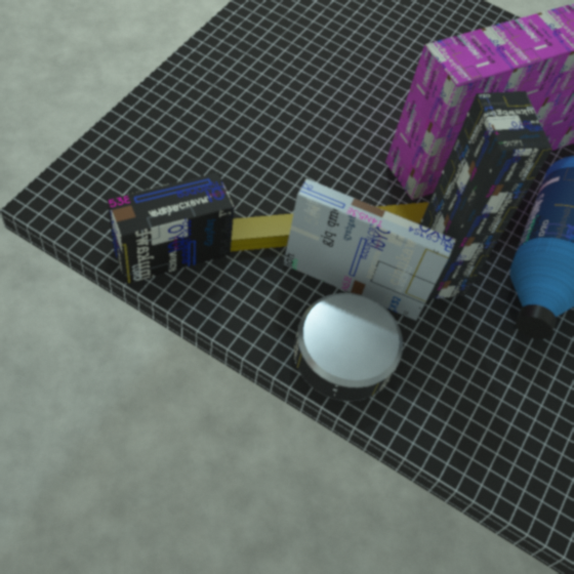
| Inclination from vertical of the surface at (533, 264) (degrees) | 36 |
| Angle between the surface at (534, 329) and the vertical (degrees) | 0 |
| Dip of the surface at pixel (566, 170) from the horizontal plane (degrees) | 41 |
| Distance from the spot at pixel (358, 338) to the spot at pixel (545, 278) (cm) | 17 |
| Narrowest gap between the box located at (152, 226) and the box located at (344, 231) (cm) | 5 |
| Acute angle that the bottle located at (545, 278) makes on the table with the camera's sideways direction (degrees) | 65 |
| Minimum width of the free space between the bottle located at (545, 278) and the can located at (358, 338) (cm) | 10 |
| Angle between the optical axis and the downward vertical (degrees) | 32 |
